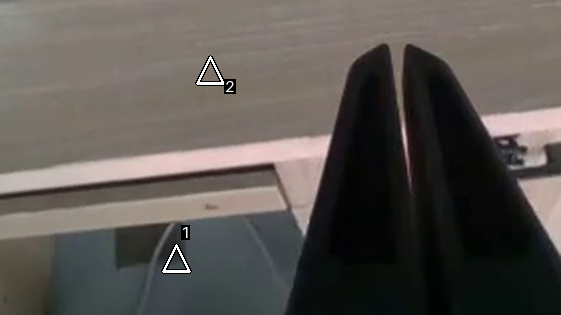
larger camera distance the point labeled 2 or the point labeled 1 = the point labeled 1
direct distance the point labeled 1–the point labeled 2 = 0.705 m
